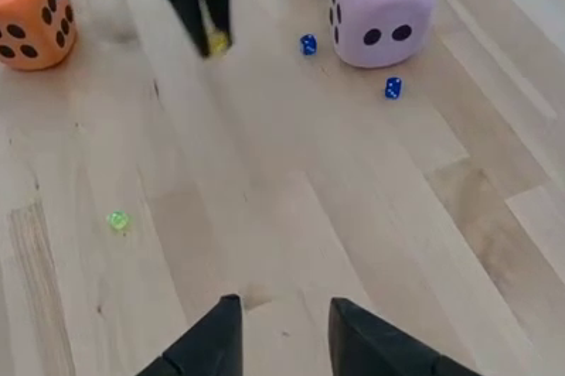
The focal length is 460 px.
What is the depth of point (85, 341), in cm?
36.7
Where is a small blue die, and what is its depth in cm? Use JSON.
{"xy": [307, 41], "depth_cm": 46.5}
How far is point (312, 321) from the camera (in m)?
0.356
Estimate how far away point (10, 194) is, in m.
0.436
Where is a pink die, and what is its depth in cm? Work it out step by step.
Pixel: (380, 16)
Edge pixels: (332, 27), (428, 27)
Apparent span = 428 - 332 = 96 px
Actual span ≈ 8.6 cm
Distance from the camera = focal length × actual span / apparent span = 460 × 8.6 / 96 = 41.2 cm
